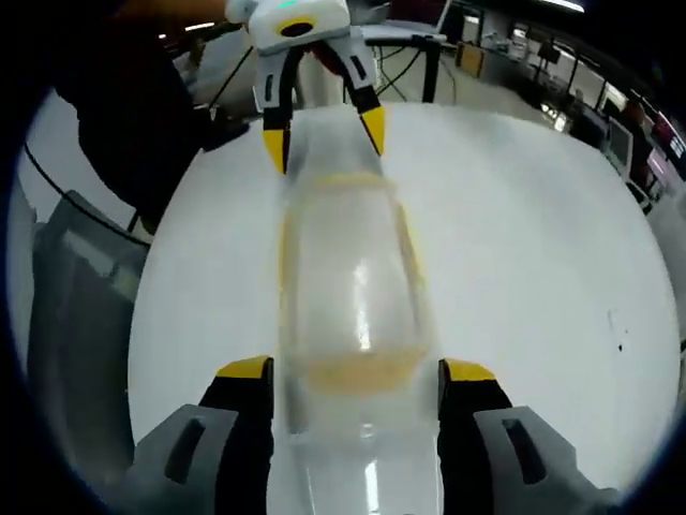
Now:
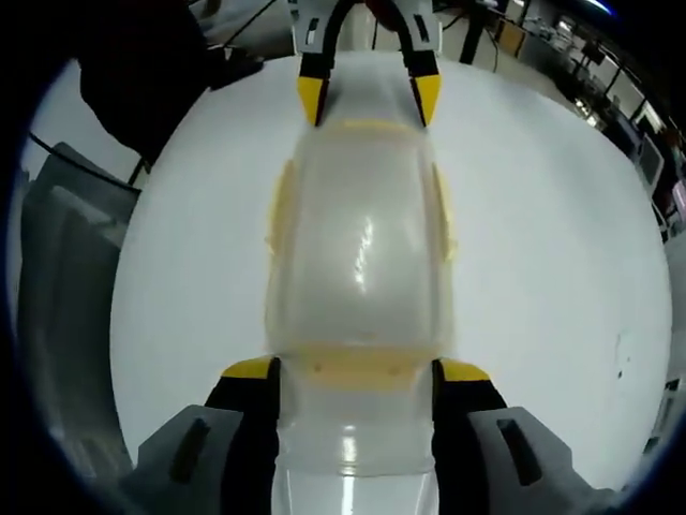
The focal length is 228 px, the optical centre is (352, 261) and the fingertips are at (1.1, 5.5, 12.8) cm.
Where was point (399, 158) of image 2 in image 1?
[372, 206]
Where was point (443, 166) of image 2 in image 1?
[407, 203]
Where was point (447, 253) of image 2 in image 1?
[417, 273]
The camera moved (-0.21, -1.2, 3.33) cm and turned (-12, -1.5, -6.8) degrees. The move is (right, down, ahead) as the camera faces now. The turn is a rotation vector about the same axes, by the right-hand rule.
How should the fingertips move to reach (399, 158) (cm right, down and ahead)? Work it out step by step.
Same point in image 1: (372, 206)
Lens distortion: small
With the camera's turn undone = (372, 206) rotated by (12, 1.5, 6.8) degrees = (390, 155)
Disparity in x = 390 - 399 = -9 px, too small to triangulate
Depth by eye: about 16.6 cm
Right of the camera: about 3.7 cm
Down from the camera: about -8.2 cm
Offset = (right, down, depth) - fingertips = (3.7, -8.2, 16.6) - (1.1, 5.5, 12.8) = (2.6, -13.7, 3.8) cm
Between the fingers? no
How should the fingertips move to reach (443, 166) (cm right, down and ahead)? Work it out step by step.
Same point in image 1: (407, 203)
Lens distortion: too large to triangulate
Depth by eye: about 16.3 cm
Right of the camera: about 7.4 cm
Down from the camera: about -7.7 cm
Offset = (right, down, depth) - fingertips = (7.4, -7.7, 16.3) - (1.1, 5.5, 12.8) = (6.3, -13.2, 3.5) cm
Between the fingers? no
